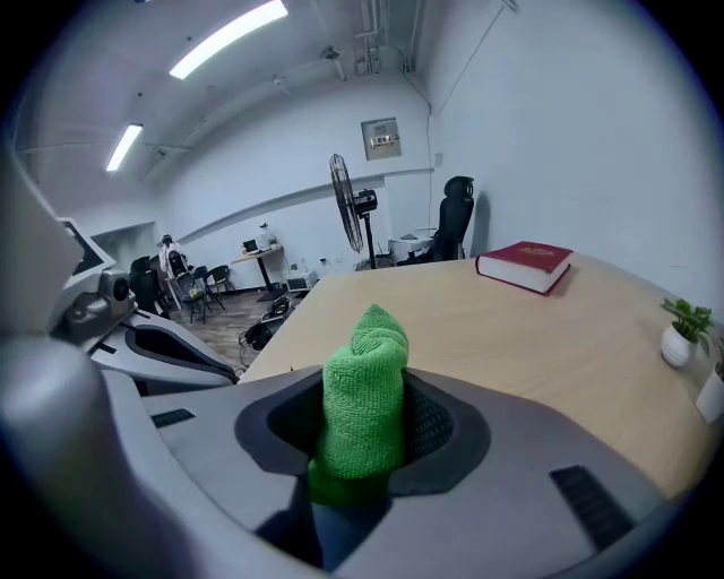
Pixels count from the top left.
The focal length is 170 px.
distance from camera to pixel x=341, y=157: 1.1 m
pixel x=222, y=210 depth: 2.4 m
camera-to-pixel x=214, y=206 distance: 2.3 m
